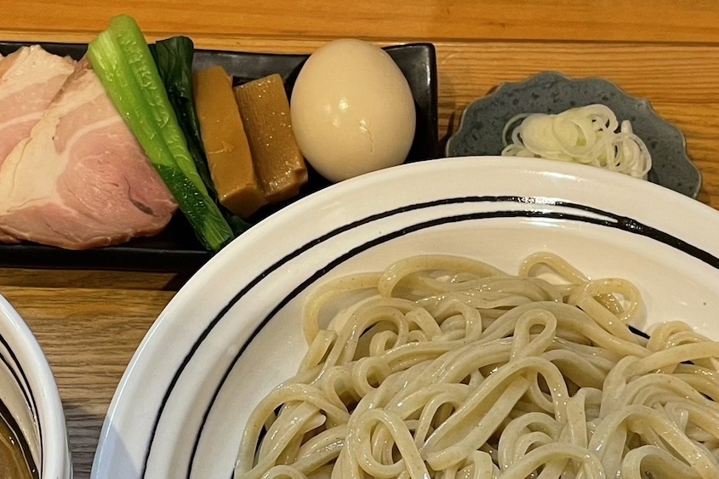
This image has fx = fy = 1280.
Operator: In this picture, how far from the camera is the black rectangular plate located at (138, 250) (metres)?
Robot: 0.430 metres
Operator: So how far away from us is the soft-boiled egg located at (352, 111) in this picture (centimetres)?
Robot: 44.4 centimetres
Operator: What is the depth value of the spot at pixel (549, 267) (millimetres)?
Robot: 417 millimetres
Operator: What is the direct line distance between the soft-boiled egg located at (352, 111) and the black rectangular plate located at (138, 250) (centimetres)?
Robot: 9.0 centimetres
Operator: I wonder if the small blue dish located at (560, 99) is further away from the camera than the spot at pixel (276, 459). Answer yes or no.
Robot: yes
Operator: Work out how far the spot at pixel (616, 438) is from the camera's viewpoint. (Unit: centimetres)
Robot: 38.2 centimetres
